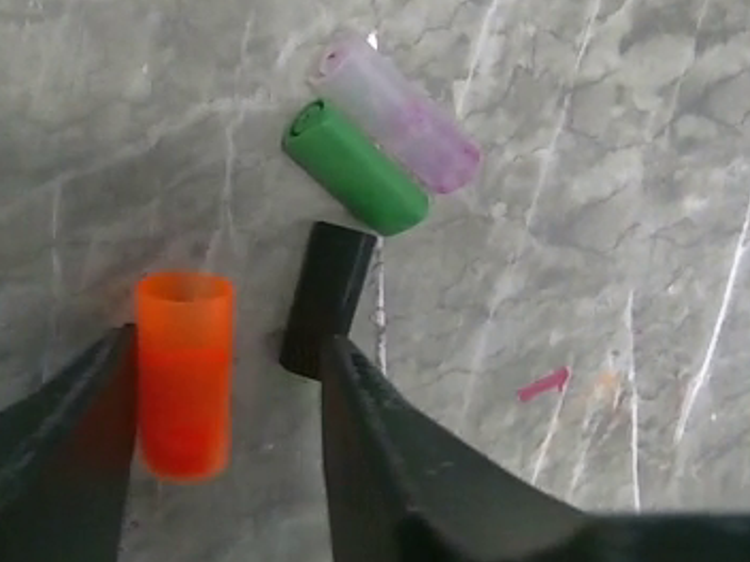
* **the lilac cap near column 416, row 130 size along longest axis (centimeters):** 4
